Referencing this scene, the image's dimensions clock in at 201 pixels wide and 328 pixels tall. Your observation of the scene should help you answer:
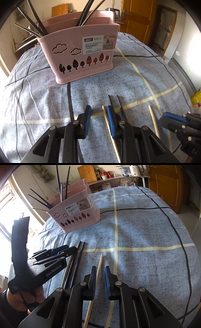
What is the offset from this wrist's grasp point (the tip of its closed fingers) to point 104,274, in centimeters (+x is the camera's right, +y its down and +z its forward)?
(0.7, 1.0, 0.8)

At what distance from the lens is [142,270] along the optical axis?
0.385ft

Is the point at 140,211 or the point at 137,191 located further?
the point at 137,191

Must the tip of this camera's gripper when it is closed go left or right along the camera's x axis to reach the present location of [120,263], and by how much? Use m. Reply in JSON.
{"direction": "right", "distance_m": 0.037}

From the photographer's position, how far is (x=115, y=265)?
13.9 centimetres

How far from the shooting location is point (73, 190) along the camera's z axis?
173 mm

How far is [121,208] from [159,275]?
229mm

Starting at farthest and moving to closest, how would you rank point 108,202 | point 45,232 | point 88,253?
point 45,232, point 108,202, point 88,253

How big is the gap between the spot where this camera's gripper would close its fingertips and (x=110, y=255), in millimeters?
40

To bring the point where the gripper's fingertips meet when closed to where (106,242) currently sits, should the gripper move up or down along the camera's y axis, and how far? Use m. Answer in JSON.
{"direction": "up", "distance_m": 0.050}

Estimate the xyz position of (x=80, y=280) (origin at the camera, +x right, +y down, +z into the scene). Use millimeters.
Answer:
(-39, 64, 146)

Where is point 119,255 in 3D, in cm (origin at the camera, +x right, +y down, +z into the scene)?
(3.7, 1.3, 14.6)

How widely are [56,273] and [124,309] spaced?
0.106m

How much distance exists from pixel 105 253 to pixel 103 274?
4.4 cm

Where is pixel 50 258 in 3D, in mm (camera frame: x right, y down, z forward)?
(-88, 16, 116)

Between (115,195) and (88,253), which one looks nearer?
(88,253)

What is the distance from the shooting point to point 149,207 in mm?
192

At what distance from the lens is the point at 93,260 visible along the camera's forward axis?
0.527 ft

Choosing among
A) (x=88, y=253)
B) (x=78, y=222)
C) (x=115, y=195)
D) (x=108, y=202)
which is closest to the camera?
(x=88, y=253)

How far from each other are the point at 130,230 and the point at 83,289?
156 mm

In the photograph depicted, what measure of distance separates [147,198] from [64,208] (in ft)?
1.061

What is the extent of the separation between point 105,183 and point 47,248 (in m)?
1.446

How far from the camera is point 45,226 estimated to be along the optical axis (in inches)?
16.45

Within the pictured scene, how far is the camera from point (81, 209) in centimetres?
19.4

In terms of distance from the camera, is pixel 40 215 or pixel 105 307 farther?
pixel 40 215

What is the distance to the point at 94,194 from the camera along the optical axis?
407 mm

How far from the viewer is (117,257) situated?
0.146 metres
